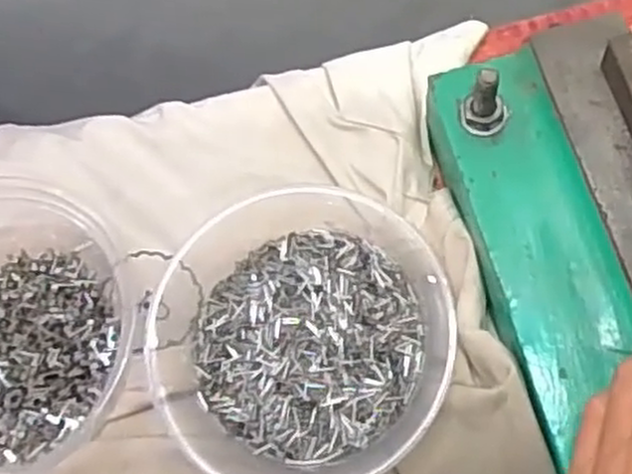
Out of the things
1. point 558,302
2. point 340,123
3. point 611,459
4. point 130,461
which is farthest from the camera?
point 340,123

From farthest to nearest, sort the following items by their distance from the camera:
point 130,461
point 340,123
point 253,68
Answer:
point 253,68 → point 340,123 → point 130,461

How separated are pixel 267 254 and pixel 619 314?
151 millimetres

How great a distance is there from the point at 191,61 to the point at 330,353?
14.72 inches

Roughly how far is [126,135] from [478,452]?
0.239 m

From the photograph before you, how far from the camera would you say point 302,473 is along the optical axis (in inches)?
12.84

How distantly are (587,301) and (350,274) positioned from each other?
0.099 metres

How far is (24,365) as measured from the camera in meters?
0.370

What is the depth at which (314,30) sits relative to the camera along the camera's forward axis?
62.6 cm

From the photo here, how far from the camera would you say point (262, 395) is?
1.107ft

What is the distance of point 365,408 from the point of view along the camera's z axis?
0.326 meters

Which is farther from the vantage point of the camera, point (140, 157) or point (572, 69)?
point (140, 157)

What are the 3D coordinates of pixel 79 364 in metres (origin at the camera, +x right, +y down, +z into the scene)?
(-0.105, 0.056, 0.373)

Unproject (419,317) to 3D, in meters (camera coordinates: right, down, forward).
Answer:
(0.045, 0.033, 0.332)

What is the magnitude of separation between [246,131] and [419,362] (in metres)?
0.158

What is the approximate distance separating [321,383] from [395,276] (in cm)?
5.4

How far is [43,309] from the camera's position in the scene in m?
0.380

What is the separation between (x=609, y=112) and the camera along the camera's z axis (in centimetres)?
32.0

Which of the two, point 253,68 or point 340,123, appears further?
point 253,68

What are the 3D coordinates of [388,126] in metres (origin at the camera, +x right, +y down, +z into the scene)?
(0.037, -0.055, 0.387)

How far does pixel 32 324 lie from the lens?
37.8 centimetres

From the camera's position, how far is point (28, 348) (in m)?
0.373

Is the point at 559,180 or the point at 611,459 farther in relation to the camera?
the point at 559,180
